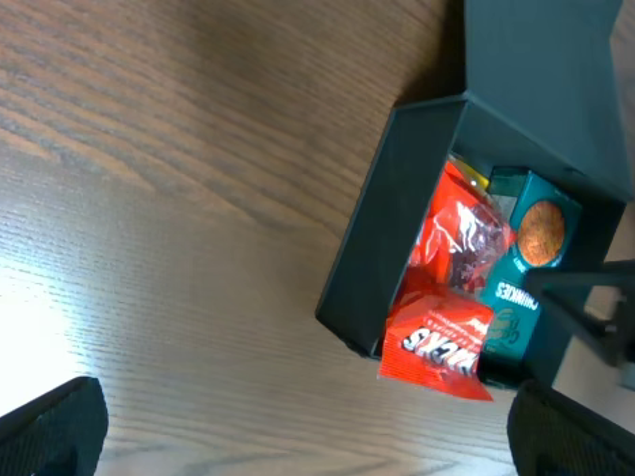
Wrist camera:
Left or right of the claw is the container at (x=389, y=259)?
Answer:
Going by the photo, right.
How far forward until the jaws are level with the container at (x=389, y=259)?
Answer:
Still 19.8 cm.
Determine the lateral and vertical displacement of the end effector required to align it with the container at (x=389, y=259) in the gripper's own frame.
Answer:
Go 5.9 cm to the right and 7.0 cm down.
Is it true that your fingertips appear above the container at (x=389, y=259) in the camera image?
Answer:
No.
